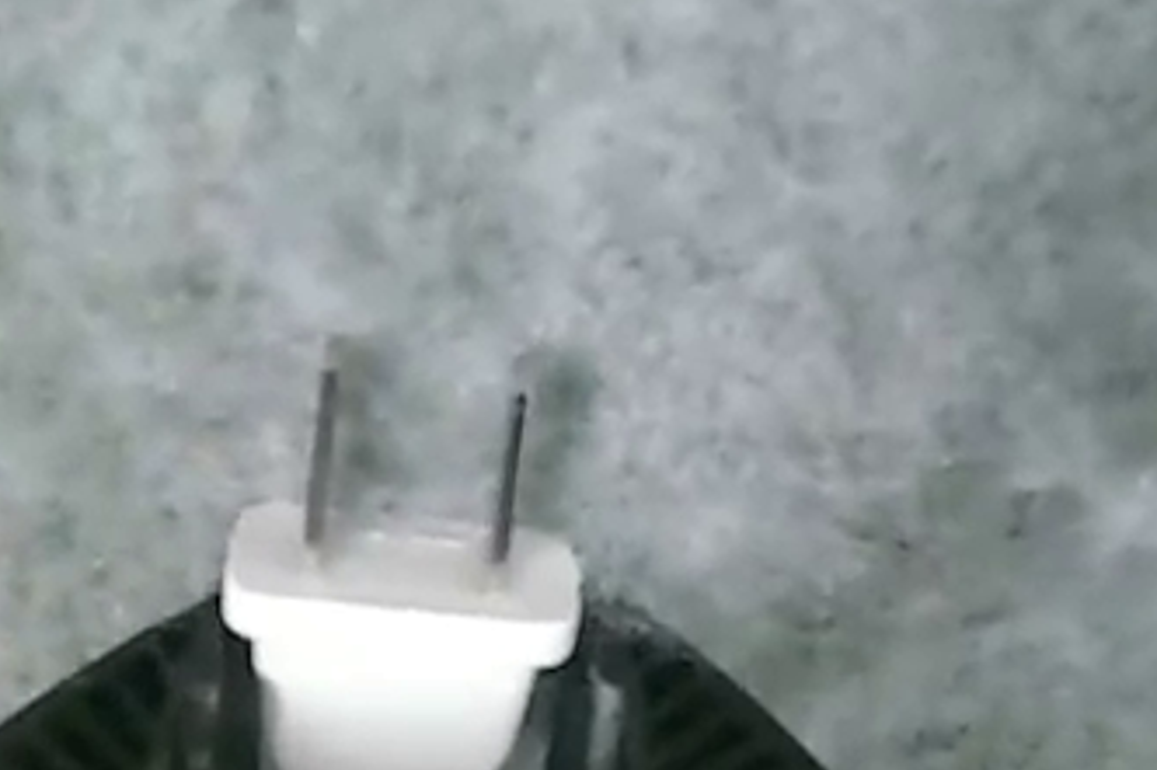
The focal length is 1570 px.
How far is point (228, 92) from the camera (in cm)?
10.4
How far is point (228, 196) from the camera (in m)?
0.107
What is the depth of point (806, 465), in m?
0.116
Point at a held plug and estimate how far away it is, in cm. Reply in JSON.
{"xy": [409, 594], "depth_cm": 10.9}
